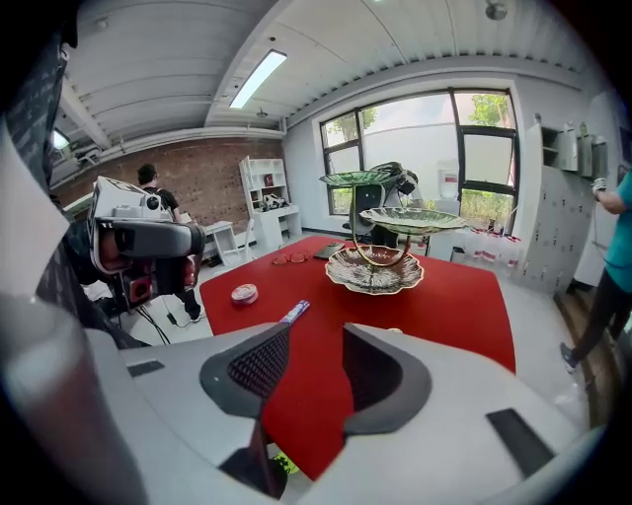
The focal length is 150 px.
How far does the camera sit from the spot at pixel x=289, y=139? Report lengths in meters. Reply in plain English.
From where the picture was taken, the spot at pixel x=289, y=139 is about 3.232 meters away.
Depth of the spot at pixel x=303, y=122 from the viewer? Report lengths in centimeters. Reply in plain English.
In this image, the depth of the spot at pixel x=303, y=122 is roughly 279.6 centimeters.
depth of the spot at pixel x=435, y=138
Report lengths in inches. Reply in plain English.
The distance between the lens and the spot at pixel x=435, y=138 is 63.7 inches.
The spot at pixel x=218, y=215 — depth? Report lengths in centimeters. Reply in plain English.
The spot at pixel x=218, y=215 has a depth from the camera of 284.1 centimeters.
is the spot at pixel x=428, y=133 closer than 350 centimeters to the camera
Yep.
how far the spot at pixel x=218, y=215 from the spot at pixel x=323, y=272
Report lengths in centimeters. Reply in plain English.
Straight-line distance, the spot at pixel x=218, y=215 to the spot at pixel x=323, y=272: 326.1 centimeters.
